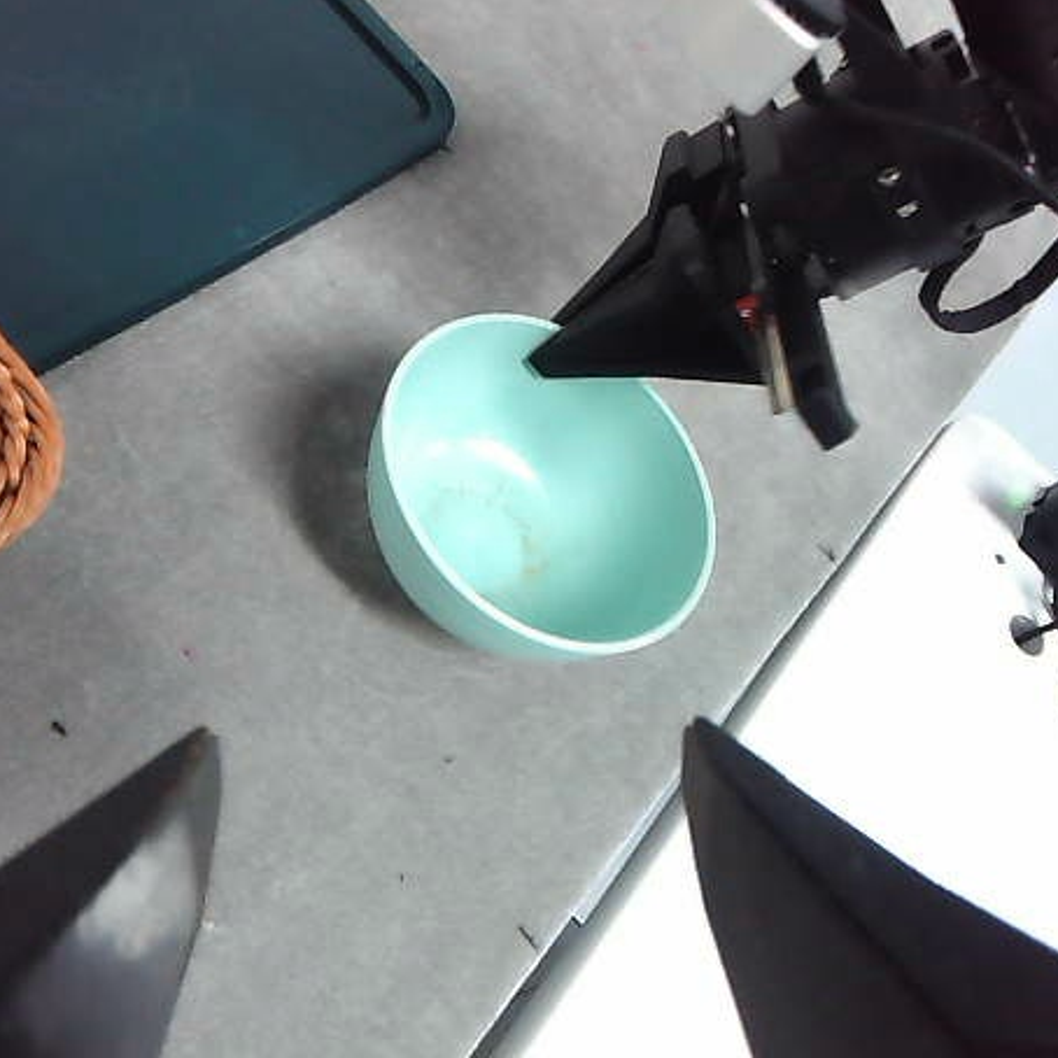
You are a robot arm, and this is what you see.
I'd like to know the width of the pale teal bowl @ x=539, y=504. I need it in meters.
About 0.12 m.
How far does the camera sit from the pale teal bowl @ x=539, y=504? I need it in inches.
About 16 in.
